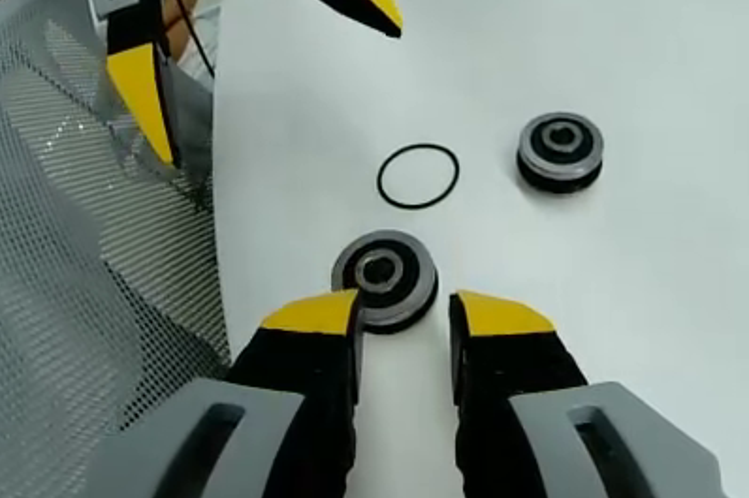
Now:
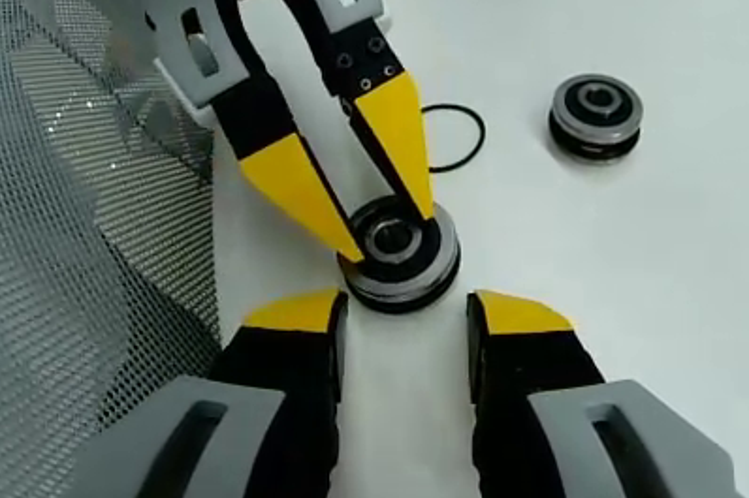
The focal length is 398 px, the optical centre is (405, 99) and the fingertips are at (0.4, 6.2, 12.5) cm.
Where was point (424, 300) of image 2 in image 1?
[406, 323]
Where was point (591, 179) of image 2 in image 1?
[560, 210]
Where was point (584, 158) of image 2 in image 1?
[551, 193]
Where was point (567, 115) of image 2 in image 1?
[533, 155]
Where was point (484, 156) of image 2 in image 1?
[459, 192]
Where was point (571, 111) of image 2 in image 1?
[536, 151]
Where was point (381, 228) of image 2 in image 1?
[368, 262]
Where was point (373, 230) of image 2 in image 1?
[361, 263]
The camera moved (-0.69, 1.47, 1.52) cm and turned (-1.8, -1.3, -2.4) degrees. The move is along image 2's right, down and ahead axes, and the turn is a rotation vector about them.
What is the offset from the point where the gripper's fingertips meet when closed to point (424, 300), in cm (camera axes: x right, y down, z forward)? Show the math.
In image 1: (406, 323)
Lens distortion: too large to triangulate
Depth ≈ 12.0 cm
Right of the camera ≈ 0.6 cm
Down from the camera ≈ 6.7 cm
From the fingertips = (right, down, depth) - fingertips = (0.6, 6.7, 12.0) - (0.4, 6.2, 12.5) = (0.2, 0.5, -0.5) cm
Is that point where the fingertips would close? yes
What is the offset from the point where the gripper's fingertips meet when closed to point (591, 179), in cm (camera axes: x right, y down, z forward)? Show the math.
In image 1: (560, 210)
Lens distortion: too large to triangulate
Depth ≈ 15.2 cm
Right of the camera ≈ 7.8 cm
Down from the camera ≈ 3.4 cm
From the fingertips = (right, down, depth) - fingertips = (7.8, 3.4, 15.2) - (0.4, 6.2, 12.5) = (7.4, -2.8, 2.7) cm
Is that point where the fingertips would close? no
